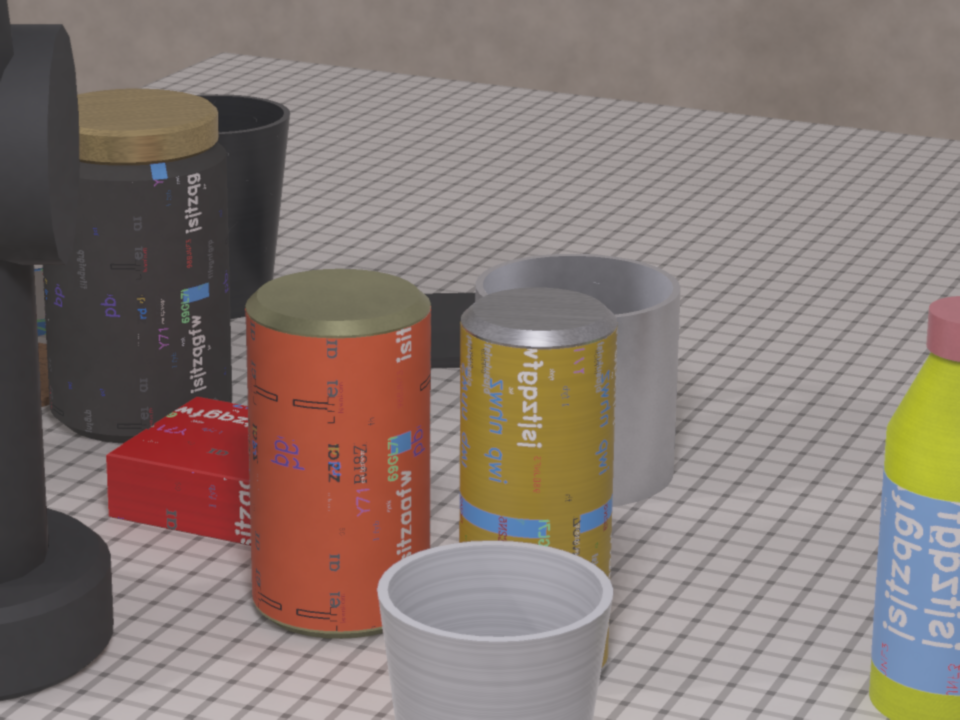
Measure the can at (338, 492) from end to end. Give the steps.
Real size ~ 13.4 cm
Opposite edges: (338, 269), (338, 638)
Apparent size = 638 - 269 = 369 px
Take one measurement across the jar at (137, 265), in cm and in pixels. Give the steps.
Real size ~ 7.8 cm
Opposite edges: (43, 268), (228, 263)
Apparent size = sqrt((228 - 43)**2 + (268 - 263)**2) = 185 px
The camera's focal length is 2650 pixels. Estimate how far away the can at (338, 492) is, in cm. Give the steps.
Distance = focal length * real size / apparent size = 2650 * 13.4 / 369 = 96.2 cm
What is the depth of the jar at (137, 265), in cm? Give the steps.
Distance = focal length * real size / apparent size = 2650 * 7.8 / 185 = 111.7 cm
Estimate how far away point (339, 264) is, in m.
1.366
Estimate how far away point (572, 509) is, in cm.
89.3
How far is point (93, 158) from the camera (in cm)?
108.8
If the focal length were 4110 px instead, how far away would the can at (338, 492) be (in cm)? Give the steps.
Distance = focal length * real size / apparent size = 4110 * 13.4 / 369 = 149.3 cm
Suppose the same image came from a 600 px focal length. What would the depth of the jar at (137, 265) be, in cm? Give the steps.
Distance = focal length * real size / apparent size = 600 * 7.8 / 185 = 25.3 cm
